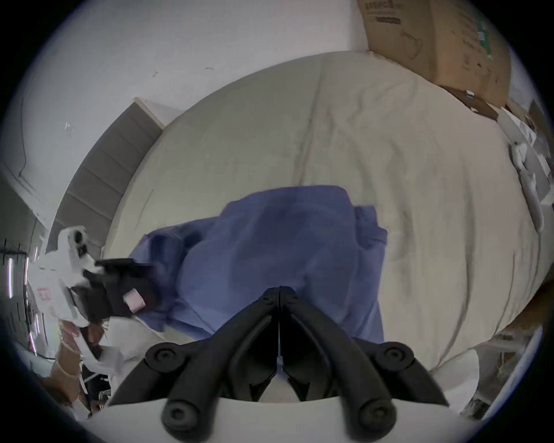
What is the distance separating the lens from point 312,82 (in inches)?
13.67

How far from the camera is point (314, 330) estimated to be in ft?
0.198

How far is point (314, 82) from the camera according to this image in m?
0.344

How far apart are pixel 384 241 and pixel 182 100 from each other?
1316 mm

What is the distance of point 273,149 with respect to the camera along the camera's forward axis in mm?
261

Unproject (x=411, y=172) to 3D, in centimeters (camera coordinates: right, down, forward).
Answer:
(17.2, -6.3, 15.8)

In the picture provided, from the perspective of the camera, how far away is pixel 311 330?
62mm

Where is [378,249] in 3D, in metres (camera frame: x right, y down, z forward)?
(0.099, 0.027, 0.139)

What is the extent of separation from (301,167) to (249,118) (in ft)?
0.798

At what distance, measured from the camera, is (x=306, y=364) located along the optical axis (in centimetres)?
6.0

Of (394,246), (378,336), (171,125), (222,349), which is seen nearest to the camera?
(222,349)

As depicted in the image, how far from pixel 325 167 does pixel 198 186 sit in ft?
0.788

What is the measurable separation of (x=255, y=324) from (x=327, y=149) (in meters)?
0.233

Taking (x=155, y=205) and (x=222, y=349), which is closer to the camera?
(x=222, y=349)

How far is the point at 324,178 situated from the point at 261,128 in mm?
199

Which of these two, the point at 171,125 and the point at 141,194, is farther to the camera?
the point at 171,125

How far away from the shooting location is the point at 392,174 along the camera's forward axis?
0.548 ft

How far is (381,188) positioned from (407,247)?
0.075 metres

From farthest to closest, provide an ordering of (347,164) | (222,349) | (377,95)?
(377,95) → (347,164) → (222,349)

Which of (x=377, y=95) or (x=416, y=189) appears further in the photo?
(x=377, y=95)

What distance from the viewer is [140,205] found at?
16.60 inches

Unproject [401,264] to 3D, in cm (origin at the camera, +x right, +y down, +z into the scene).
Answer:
(12.3, 4.2, 12.8)

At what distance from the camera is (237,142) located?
0.317m
